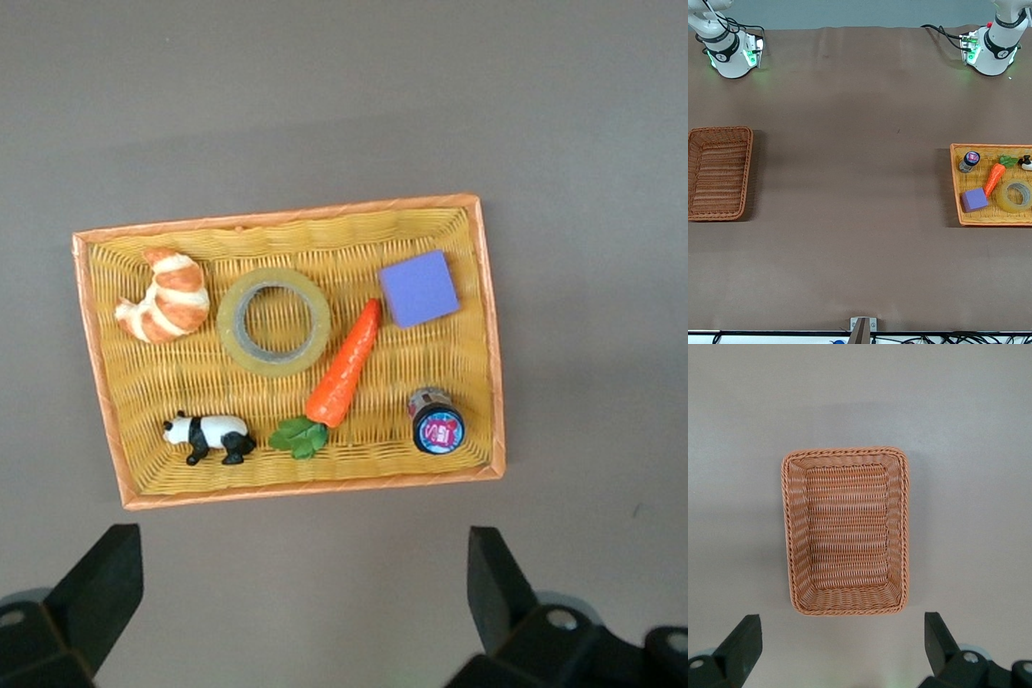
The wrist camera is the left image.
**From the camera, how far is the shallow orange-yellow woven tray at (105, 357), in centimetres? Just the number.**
55.9

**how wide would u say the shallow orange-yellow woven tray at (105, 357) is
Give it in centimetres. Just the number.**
27.9

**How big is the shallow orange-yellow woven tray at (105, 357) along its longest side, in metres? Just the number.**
0.397

